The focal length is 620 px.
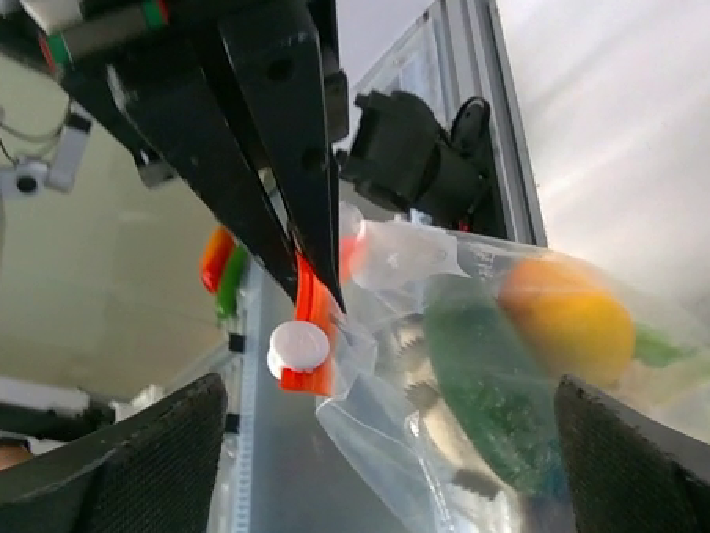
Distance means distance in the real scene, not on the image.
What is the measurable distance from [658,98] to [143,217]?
151.8 centimetres

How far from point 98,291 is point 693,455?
6.653 ft

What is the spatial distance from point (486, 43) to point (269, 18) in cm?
54.1

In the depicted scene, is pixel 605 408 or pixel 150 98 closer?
pixel 605 408

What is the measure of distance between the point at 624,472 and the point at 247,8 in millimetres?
133

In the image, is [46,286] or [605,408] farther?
[46,286]

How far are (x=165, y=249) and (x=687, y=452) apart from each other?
184.4 centimetres

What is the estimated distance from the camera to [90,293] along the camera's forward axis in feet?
6.339

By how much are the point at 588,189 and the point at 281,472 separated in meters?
0.480

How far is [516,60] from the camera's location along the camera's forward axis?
601 millimetres

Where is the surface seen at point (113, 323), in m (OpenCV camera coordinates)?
(-0.784, 0.187, 2.038)

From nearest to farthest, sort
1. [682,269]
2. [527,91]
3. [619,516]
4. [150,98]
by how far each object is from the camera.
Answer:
[619,516] < [150,98] < [682,269] < [527,91]

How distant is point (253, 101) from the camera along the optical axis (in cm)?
17.0

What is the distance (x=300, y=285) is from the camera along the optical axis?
8.05 inches

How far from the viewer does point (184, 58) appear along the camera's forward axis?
0.158 m

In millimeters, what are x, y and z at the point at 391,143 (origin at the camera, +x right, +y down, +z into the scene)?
(30, -97, 501)

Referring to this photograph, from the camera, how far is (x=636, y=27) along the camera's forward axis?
0.484 metres

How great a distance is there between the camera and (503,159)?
556 millimetres

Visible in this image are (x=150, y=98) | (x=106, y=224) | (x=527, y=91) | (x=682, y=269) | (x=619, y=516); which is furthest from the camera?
(x=106, y=224)

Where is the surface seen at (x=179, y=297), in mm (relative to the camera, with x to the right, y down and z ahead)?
(-554, 103, 1983)

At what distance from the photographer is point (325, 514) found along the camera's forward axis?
2.049 ft

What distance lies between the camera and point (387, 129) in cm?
49.8

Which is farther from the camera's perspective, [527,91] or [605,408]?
[527,91]
